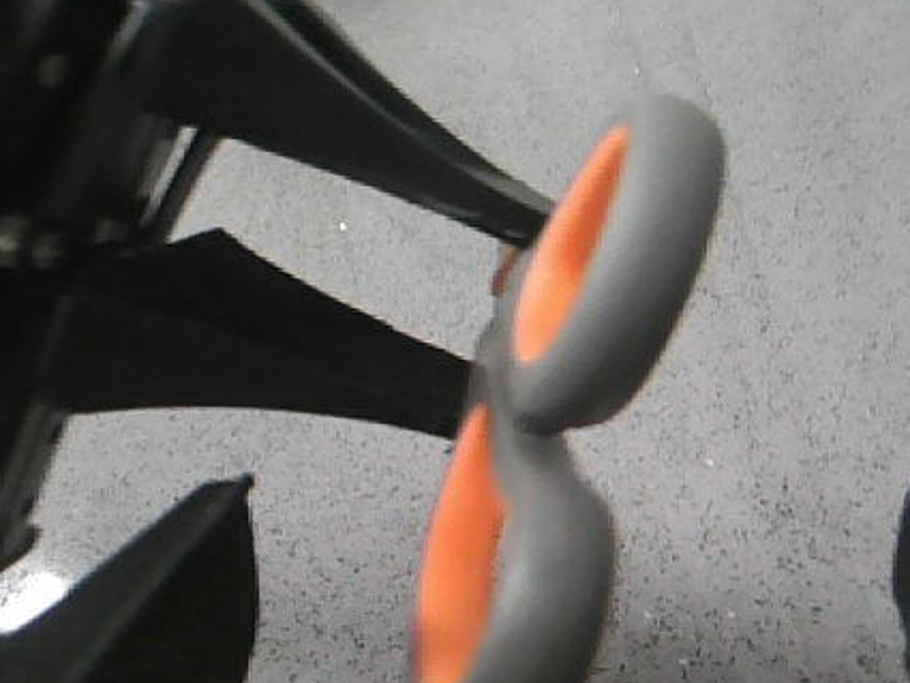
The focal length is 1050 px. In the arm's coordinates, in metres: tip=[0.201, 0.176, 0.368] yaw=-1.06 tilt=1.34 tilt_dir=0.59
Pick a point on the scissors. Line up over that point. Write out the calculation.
Scissors: pixel (532, 562)
Going straight down, the gripper lands at: (588, 544)
Offset right in the image ≈ -0.001 m
Offset up in the image ≈ -0.011 m
Image right, in the arm's axes = (cos(yaw), sin(yaw)) = (cos(-1.06), sin(-1.06)) = (0.489, -0.872)
Image up, in the arm's axes = (-sin(yaw), cos(yaw)) = (0.872, 0.489)
Move = offset right × image right + offset up × image up = -0.001 × (0.489, -0.872) + (-0.011) × (0.872, 0.489) = (-0.010, -0.005) m
New position = tip + move = (0.201, 0.176) + (-0.010, -0.005) = (0.191, 0.171) m
Distance to move = √((-0.010)² + (-0.005)²) = 0.011 m
Lined up before moving (within 0.02 m)? 0.011 < 0.02, so yes
